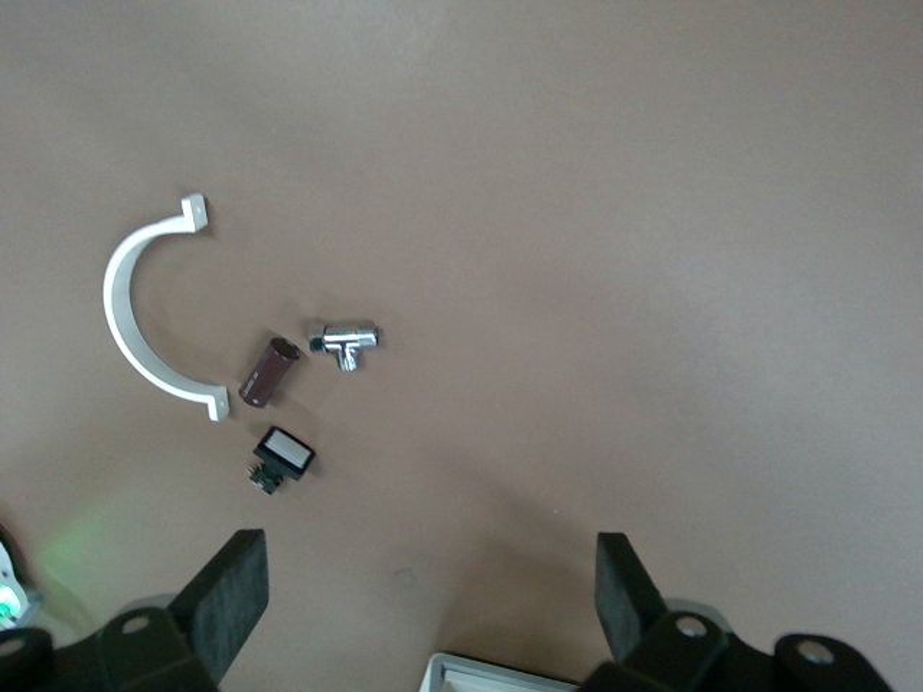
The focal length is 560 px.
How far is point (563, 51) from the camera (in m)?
0.413
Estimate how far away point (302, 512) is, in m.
0.567
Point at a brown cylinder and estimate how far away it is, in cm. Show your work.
Position in the image: (267, 371)
Edges: (245, 403), (291, 341)
Size in the image = √((291 − 245)² + (403 − 341)²) = 77 px
Actual size ≈ 6.9 cm
Depth = focal length × actual size ÷ size in the image = 560 × 6.9 ÷ 77 = 50.2 cm
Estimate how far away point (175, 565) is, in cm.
60.0
